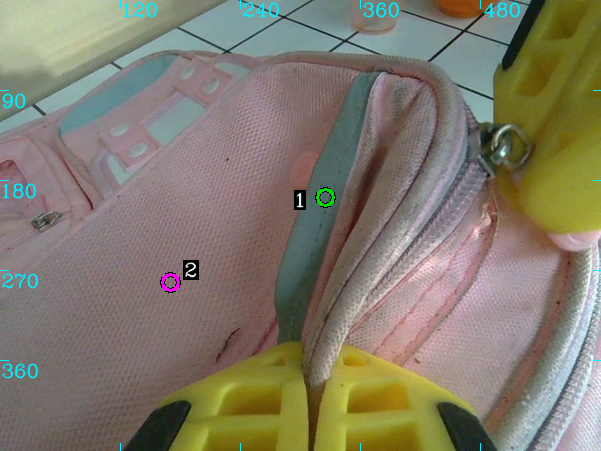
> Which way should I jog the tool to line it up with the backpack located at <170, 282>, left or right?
Left
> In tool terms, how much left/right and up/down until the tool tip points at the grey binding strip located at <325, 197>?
Right: 0.2 inches; up: 1.3 inches
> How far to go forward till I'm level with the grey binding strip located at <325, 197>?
1.2 inches
